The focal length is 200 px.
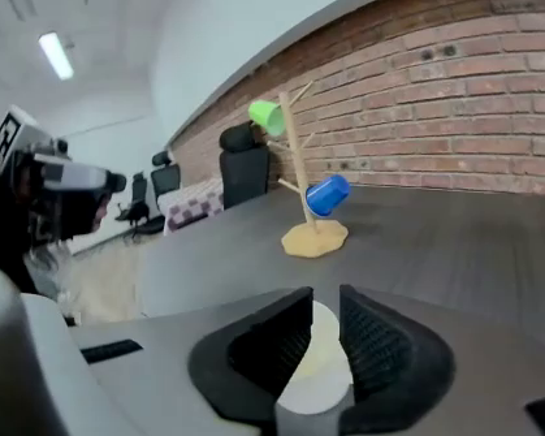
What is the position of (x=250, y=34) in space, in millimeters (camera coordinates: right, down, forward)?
(-161, -872, 741)

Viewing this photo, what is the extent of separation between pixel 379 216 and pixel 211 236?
532 millimetres

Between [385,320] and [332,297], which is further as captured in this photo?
[332,297]

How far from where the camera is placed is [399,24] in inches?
14.27

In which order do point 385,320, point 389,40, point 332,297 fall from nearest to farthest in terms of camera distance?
point 385,320 → point 332,297 → point 389,40

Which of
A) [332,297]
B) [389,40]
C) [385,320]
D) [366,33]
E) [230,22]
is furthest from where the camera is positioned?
[230,22]

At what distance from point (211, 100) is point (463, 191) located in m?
1.723

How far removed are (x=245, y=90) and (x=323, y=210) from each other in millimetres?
1154

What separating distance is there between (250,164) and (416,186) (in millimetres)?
921

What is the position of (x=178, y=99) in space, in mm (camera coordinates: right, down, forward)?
(-1096, -1248, 1943)

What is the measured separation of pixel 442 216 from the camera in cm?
37.6

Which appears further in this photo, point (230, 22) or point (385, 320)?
point (230, 22)

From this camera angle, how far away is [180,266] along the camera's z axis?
21.16 inches

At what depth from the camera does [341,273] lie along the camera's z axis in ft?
1.128

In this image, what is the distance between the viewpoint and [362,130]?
657mm

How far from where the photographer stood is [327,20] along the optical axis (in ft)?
1.628

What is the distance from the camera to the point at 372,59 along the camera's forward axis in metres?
0.496

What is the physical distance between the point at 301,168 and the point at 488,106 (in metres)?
0.577

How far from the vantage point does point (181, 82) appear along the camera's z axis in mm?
1733

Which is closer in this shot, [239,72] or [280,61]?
[280,61]

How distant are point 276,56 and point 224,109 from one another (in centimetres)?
75.6

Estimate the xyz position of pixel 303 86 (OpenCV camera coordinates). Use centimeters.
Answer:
(12.0, -60.9, 79.0)

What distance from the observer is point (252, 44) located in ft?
2.480
